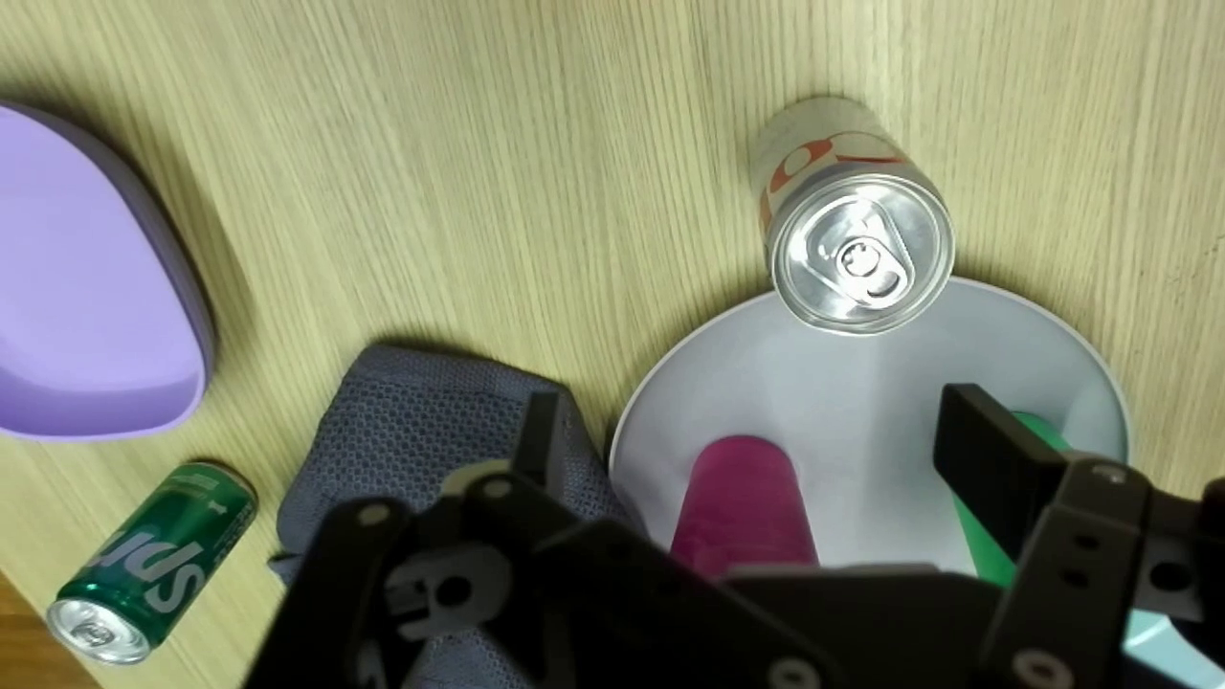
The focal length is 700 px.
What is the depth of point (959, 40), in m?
0.280
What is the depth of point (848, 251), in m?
0.214
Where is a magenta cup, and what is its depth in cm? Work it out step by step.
Location: (746, 498)
Opposite edges: (680, 512), (801, 497)
Apparent size = sqrt((801 - 680)**2 + (512 - 497)**2) = 122 px
True size ~ 6.0 cm
Distance from the camera = focal length * true size / apparent size = 700 * 6.0 / 122 = 34.4 cm
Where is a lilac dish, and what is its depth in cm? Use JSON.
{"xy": [85, 277], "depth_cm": 38.0}
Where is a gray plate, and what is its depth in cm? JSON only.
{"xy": [862, 401], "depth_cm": 36.2}
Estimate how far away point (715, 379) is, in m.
0.364
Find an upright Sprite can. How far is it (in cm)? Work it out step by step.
Location: (153, 564)
Opposite edges: (120, 528), (195, 599)
Apparent size = sqrt((195 - 120)**2 + (599 - 528)**2) = 103 px
True size ~ 5.7 cm
Distance from the camera = focal length * true size / apparent size = 700 * 5.7 / 103 = 38.7 cm
